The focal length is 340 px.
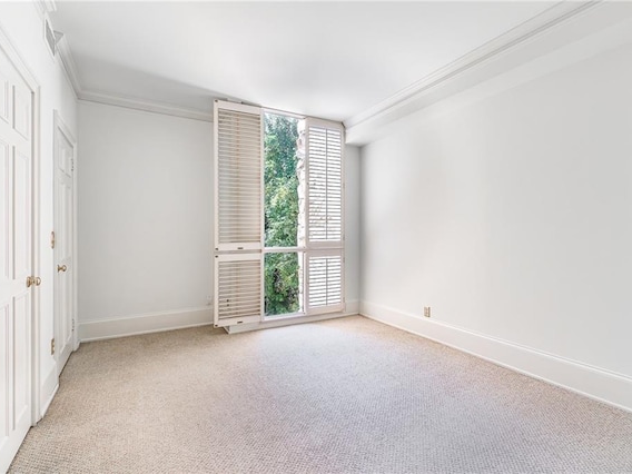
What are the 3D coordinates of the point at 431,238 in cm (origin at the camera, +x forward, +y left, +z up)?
(387, -132, -2)

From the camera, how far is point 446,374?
288cm

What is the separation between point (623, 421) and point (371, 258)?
310 centimetres

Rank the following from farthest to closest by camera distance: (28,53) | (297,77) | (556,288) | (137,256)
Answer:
(137,256) → (297,77) → (556,288) → (28,53)

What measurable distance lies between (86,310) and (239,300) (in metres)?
1.65

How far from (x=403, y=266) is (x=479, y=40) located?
2.51 m

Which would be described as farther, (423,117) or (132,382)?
(423,117)

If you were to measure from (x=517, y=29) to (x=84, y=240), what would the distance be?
14.9 feet

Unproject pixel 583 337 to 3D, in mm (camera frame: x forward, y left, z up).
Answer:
(2535, -2018, -759)

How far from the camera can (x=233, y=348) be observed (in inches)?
141

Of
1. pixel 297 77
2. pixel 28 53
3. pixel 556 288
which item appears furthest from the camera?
pixel 297 77

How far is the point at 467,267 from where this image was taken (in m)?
3.43

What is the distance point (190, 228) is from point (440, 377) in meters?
3.33

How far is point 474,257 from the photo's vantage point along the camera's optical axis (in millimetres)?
3370

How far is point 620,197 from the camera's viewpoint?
2.34m

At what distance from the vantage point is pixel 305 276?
458 centimetres

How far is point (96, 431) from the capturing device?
2091 millimetres

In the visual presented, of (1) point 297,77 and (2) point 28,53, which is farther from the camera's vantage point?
(1) point 297,77

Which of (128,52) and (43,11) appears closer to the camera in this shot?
(43,11)

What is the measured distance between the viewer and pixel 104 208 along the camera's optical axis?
12.8 ft

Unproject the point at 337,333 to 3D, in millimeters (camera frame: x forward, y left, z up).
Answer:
(4090, -263, -1156)

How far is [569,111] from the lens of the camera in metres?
2.62

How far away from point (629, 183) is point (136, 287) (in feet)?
15.5
